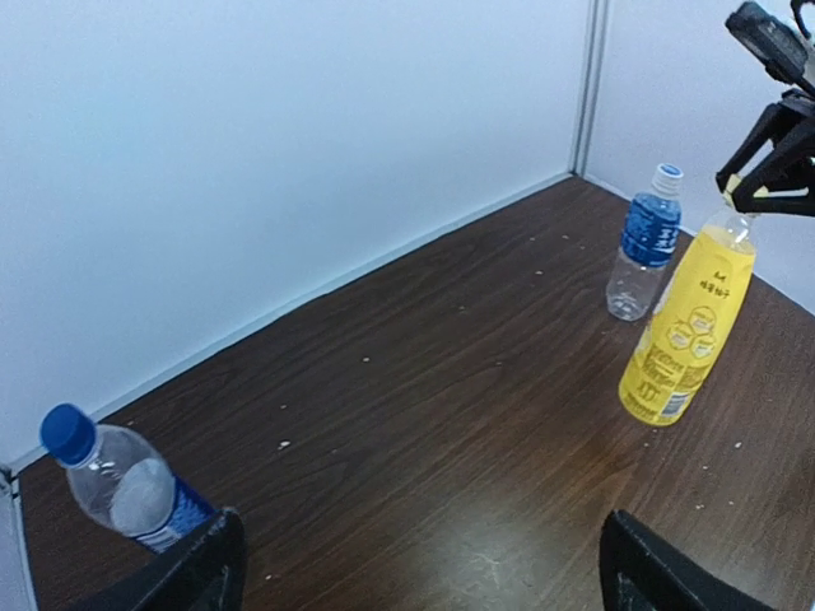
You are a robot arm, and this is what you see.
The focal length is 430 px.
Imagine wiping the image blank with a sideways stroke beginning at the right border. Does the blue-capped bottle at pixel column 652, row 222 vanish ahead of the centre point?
yes
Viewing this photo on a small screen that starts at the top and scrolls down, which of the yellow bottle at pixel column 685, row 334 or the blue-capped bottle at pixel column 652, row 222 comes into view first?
the blue-capped bottle
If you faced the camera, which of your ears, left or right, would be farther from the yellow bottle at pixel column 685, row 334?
right
